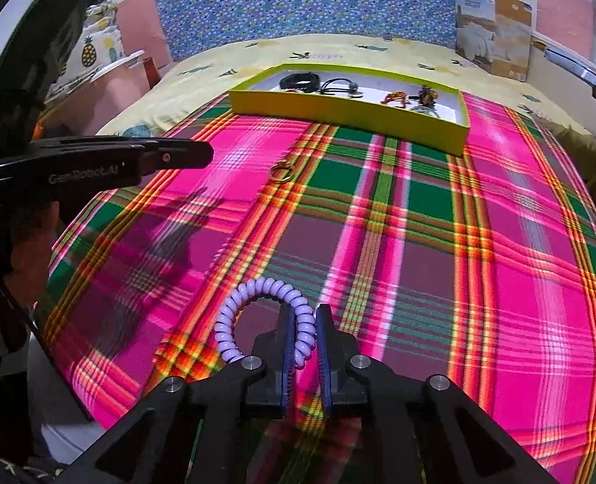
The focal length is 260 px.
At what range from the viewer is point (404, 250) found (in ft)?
0.489

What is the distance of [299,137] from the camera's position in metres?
0.239

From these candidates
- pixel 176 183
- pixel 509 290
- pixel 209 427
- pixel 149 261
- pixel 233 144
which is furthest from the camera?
pixel 233 144

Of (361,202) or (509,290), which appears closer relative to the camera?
(509,290)

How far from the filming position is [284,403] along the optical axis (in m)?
0.062

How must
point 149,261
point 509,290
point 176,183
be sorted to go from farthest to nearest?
point 176,183, point 149,261, point 509,290

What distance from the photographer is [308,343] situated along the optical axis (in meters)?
0.110

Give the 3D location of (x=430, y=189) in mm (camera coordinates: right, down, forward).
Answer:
(105, -42, 181)

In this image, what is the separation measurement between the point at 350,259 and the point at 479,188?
142 mm

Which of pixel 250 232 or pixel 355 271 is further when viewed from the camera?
pixel 250 232

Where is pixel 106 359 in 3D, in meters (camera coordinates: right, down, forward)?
(-0.119, 0.071, 0.112)

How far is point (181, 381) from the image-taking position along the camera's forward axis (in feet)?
0.212

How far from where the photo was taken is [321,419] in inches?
3.70

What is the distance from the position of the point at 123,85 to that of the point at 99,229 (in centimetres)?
100.1

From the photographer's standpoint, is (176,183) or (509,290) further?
(176,183)

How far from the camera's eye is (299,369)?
10.8 centimetres

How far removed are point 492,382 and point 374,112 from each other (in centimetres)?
24.1

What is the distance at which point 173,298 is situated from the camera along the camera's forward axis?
0.457 ft

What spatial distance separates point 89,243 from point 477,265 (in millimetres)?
307

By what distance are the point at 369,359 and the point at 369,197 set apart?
0.128m

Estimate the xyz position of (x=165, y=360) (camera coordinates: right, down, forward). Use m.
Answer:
(-0.072, 0.063, 0.114)

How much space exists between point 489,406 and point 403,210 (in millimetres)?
139

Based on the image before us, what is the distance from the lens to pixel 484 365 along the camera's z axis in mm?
97
